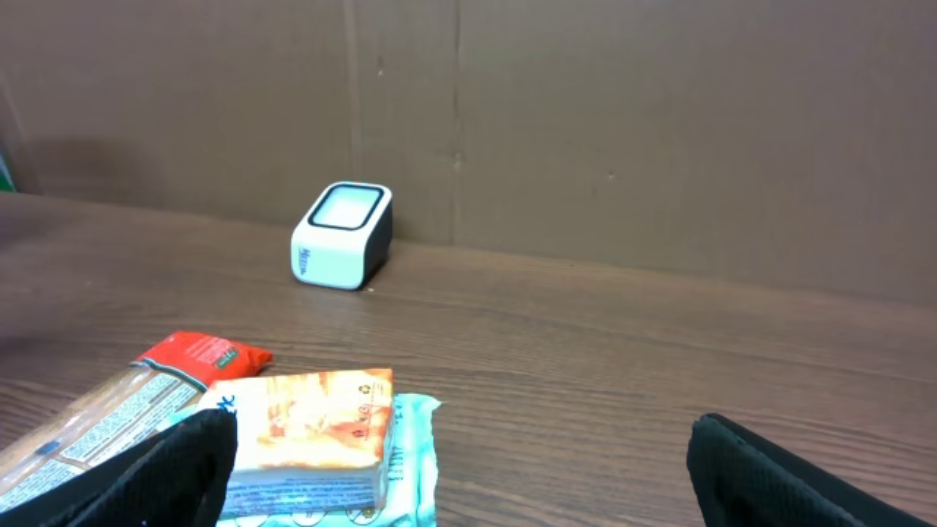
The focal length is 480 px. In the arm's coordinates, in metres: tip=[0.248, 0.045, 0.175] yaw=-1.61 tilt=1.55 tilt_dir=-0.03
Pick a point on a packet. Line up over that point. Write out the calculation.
Packet: at (114, 415)
Where the gripper would land: below the picture
Error right in the picture ≈ -0.223 m
Error up in the picture ≈ 0.159 m
Picture right, in the arm's axes = (cos(yaw), sin(yaw)) = (cos(-1.61), sin(-1.61)) = (-0.039, -0.999)
Picture up, in the arm's axes = (-sin(yaw), cos(yaw)) = (0.999, -0.039)
Move = error right × picture right + error up × picture up = -0.223 × (-0.039, -0.999) + 0.159 × (0.999, -0.039) = (0.168, 0.217) m
New position = tip + move = (0.248, 0.045) + (0.168, 0.217) = (0.416, 0.262) m
Distance to move = √(0.168² + 0.217²) = 0.274 m
Already lined up (within 0.02 m)? 0.274 ≥ 0.02, so no
